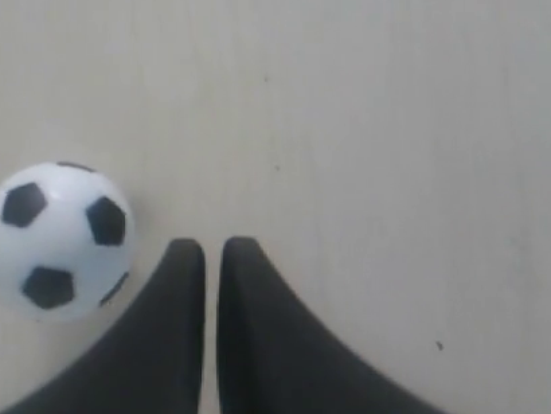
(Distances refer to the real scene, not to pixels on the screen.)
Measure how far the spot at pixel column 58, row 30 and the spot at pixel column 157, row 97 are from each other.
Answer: Around 3.3 centimeters.
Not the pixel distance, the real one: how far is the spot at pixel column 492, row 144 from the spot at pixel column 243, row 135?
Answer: About 5.5 centimeters apart.
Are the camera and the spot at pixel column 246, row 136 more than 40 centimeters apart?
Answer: No.
